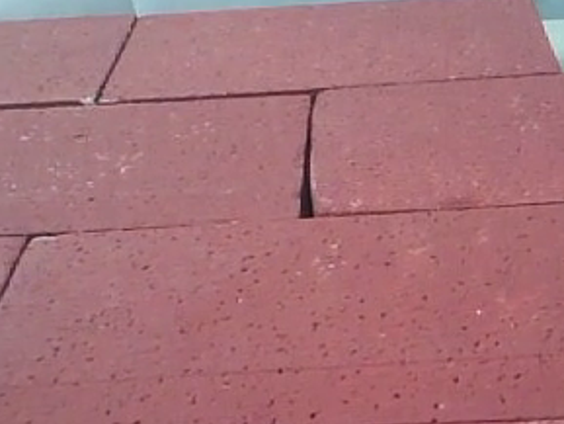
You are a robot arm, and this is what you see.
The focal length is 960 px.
- pixel column 110, row 286 vs pixel column 63, row 131 farther: pixel column 63, row 131
- larger camera distance pixel column 65, row 47 or pixel column 229, row 266: pixel column 65, row 47
- spatial distance pixel column 65, row 47 to pixel column 110, row 286: 0.243 meters
- farther object (pixel column 553, row 223 | pixel column 393, row 18): pixel column 393, row 18
- pixel column 229, row 266 to pixel column 553, row 223 dist: 0.126 meters
